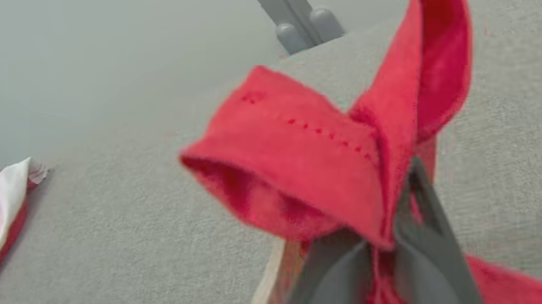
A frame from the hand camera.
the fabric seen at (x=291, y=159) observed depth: 8.5 centimeters
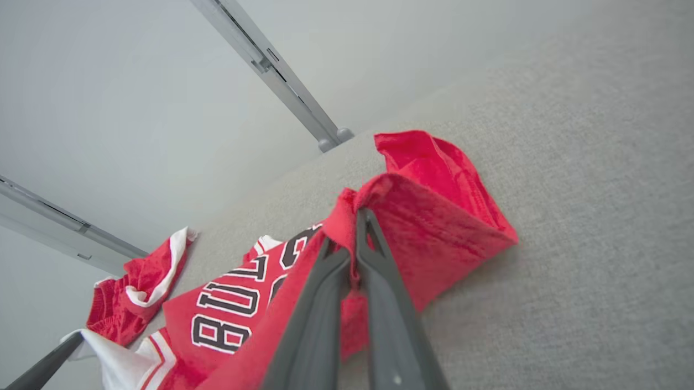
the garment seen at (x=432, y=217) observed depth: 15.2 centimeters
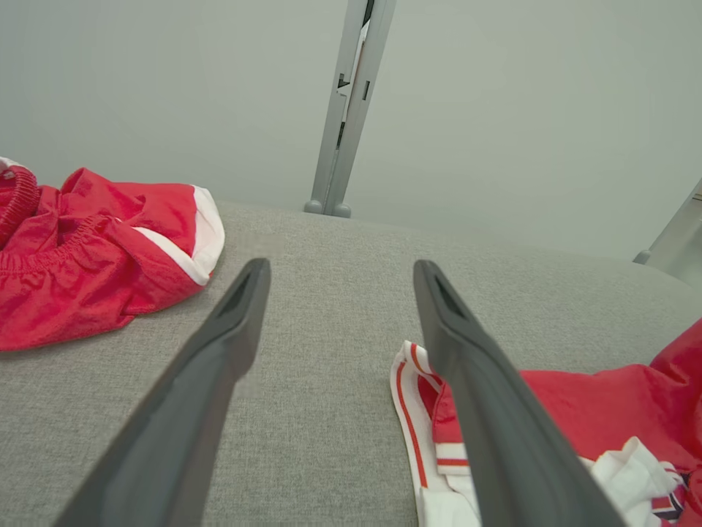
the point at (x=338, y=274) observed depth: 35.0 centimeters
